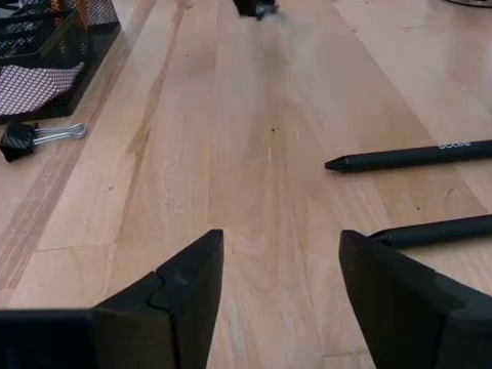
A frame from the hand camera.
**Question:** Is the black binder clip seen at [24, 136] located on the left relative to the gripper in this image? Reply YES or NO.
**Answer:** YES

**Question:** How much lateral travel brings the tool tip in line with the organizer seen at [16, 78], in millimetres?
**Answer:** 224 mm left, approximately.

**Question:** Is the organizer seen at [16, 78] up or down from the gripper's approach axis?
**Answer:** Move up.

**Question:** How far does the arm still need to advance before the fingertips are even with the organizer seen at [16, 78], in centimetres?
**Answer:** Roughly 21.9 cm.

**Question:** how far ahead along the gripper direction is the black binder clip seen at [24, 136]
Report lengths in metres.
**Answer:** Something like 0.138 m.

